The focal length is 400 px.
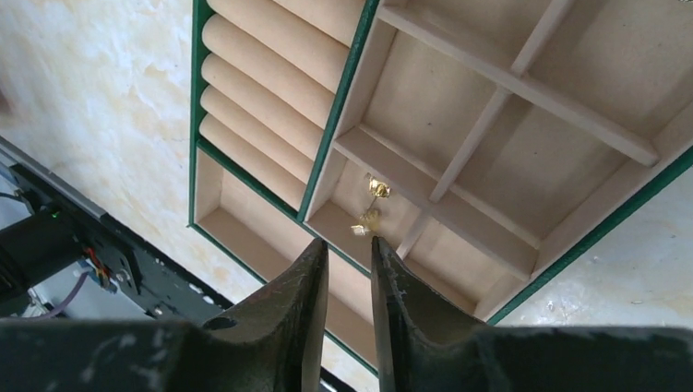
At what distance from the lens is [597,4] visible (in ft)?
0.313

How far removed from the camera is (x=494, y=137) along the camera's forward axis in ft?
0.420

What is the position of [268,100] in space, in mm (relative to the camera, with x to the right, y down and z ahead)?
(-30, -37, 155)

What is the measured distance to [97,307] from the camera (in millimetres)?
589

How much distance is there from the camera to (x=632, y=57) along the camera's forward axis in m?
0.097

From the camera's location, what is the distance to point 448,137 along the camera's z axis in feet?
0.451

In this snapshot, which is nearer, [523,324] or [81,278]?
[523,324]

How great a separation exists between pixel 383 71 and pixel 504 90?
0.047 m

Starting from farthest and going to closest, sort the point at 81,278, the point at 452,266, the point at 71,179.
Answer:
1. the point at 81,278
2. the point at 71,179
3. the point at 452,266

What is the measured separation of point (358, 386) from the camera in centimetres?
28.0

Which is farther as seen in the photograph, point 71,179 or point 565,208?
point 71,179

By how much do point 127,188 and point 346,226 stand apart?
230 mm

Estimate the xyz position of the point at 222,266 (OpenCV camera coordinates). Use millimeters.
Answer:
(-92, 52, 300)

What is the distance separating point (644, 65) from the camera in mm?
96

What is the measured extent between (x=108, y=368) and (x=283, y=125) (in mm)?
131

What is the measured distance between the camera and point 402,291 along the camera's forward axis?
9.2 centimetres

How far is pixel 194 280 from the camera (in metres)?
0.348

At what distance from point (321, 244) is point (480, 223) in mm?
56

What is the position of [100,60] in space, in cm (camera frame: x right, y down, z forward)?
(-15.2, -8.4, 24.7)

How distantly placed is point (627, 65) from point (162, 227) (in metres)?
0.321

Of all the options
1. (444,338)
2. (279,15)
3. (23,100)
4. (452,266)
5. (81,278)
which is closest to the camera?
(444,338)

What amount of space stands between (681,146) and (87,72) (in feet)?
1.021

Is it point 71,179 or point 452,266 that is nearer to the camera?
point 452,266
